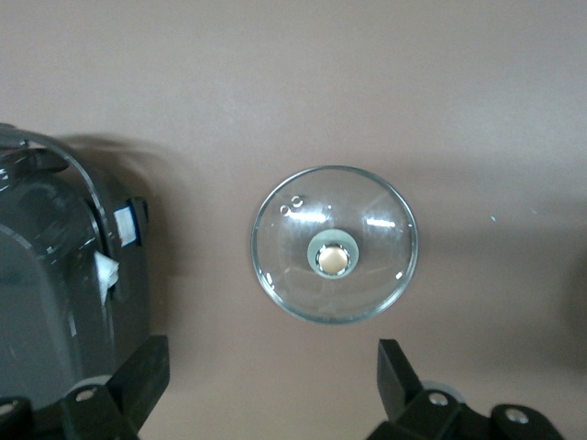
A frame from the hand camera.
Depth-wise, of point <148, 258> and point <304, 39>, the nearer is point <304, 39>.
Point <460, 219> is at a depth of 20 inches.
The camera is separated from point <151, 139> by 20 inches.
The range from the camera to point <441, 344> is 21 inches.
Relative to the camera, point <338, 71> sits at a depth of 19 inches.
